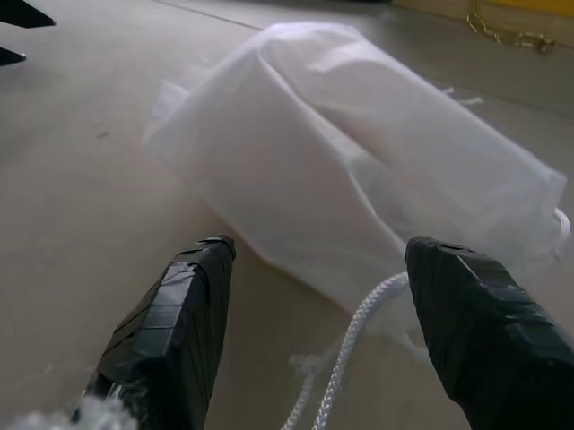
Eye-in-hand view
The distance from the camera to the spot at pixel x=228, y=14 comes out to 38.0 centimetres.
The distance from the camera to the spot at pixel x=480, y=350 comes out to 6.3 centimetres.
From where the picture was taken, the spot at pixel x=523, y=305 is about 6.0 centimetres away.
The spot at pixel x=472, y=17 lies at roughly 36.2 centimetres from the camera.
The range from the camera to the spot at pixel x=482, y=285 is 6.6 centimetres.
